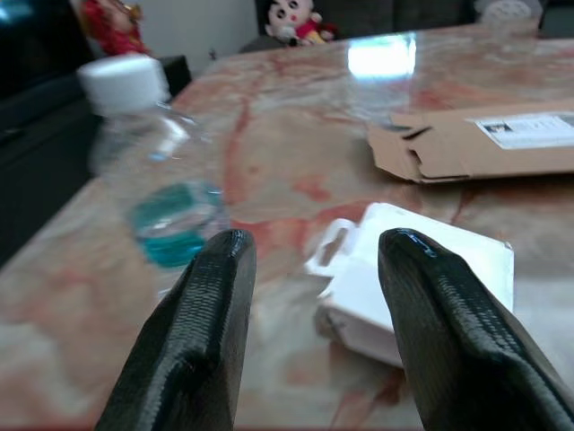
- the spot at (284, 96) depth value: 55cm
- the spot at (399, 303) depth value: 9cm
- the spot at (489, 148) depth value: 30cm
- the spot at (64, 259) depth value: 27cm
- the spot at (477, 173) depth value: 27cm
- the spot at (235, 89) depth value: 63cm
